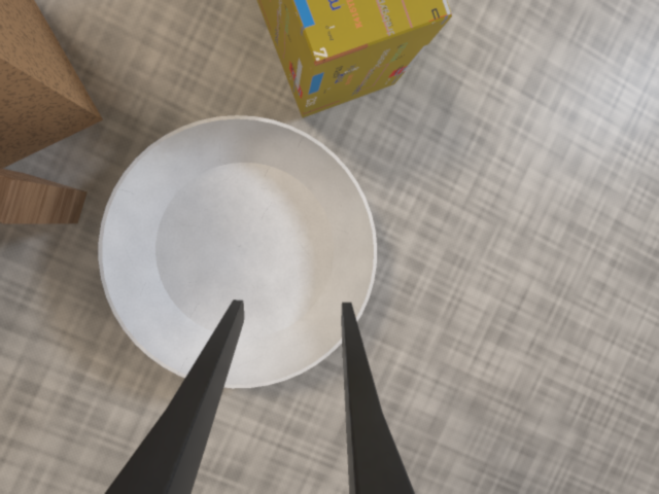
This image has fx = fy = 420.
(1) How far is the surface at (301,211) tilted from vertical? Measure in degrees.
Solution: 90
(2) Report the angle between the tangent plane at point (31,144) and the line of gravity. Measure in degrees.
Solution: 0
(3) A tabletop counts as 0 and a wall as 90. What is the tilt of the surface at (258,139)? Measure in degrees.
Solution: 55
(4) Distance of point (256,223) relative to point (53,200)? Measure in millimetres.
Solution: 99
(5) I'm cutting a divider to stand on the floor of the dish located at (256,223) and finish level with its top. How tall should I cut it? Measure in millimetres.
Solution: 27
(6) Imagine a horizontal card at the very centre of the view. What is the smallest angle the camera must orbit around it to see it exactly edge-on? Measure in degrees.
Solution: 82
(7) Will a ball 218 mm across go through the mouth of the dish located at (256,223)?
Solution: no
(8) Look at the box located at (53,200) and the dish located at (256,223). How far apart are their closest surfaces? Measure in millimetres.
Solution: 22
